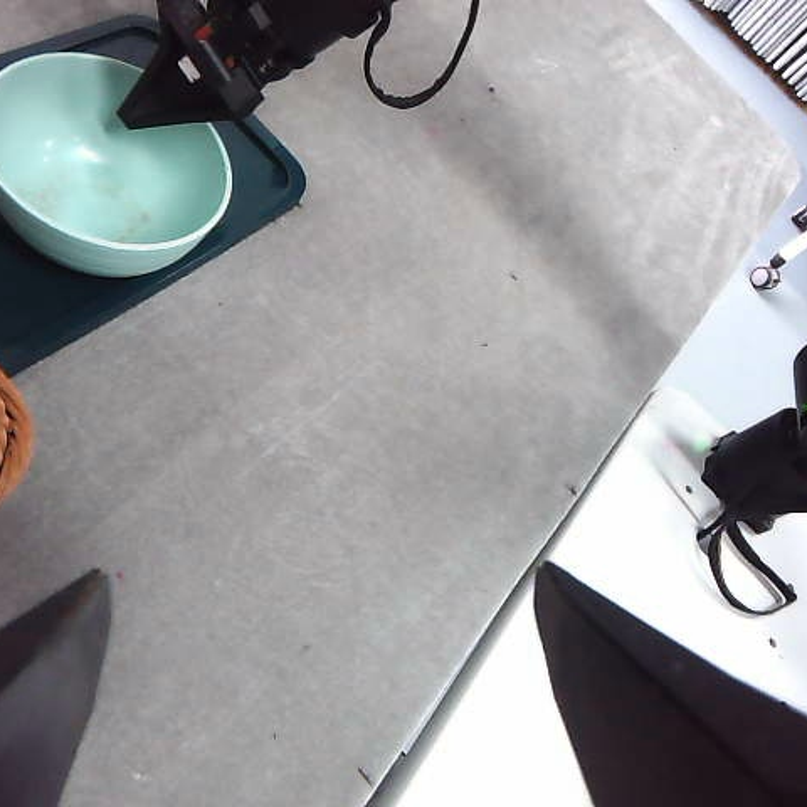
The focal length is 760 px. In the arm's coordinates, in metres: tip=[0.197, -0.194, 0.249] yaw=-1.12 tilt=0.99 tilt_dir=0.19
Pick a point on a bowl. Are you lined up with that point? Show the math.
Bowl: pixel (113, 200)
Going straight down, the gripper lands at: (124, 780)
Gap right in the image ≈ -0.048 m
Gap up in the image ≈ 0.283 m
Image right, in the arm's axes = (cos(yaw), sin(yaw)) = (cos(-1.12), sin(-1.12)) = (0.436, -0.900)
Image up, in the arm's axes = (-sin(yaw), cos(yaw)) = (0.900, 0.436)
Move = gap right × image right + gap up × image up = -0.048 × (0.436, -0.900) + 0.283 × (0.900, 0.436) = (0.234, 0.167) m
New position = tip + move = (0.197, -0.194) + (0.234, 0.167) = (0.431, -0.027) m
Distance to move = √(0.234² + 0.167²) = 0.287 m
Lined up (within 0.02 m)? 0.287 ≥ 0.02, so no
